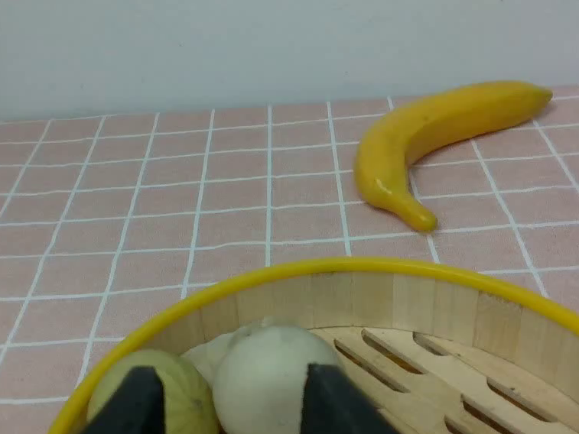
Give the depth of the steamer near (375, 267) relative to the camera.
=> 30.0 cm
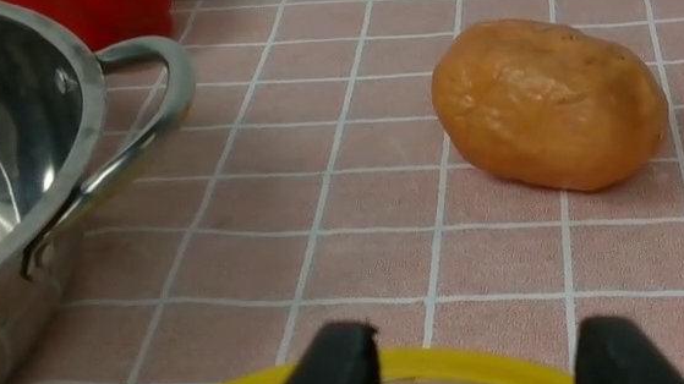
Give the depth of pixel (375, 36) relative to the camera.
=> 54.9 cm
